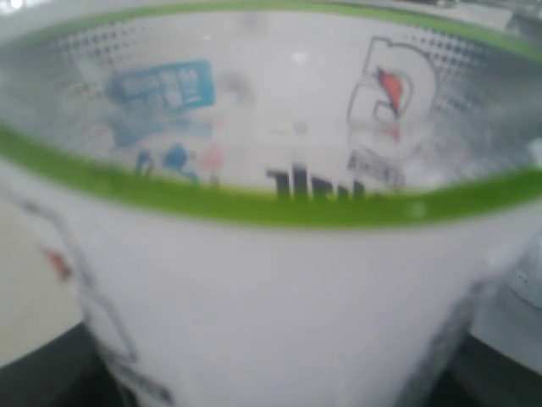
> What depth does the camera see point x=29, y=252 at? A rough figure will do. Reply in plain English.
Looks like 23 centimetres.
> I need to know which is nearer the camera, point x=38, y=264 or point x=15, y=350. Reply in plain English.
Point x=15, y=350 is the nearer one.
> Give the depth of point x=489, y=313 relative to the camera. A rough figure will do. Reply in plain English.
The depth is 19 centimetres.
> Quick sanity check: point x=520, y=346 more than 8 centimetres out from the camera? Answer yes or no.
Yes
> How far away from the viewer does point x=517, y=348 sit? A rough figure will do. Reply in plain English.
Roughly 18 centimetres from the viewpoint.
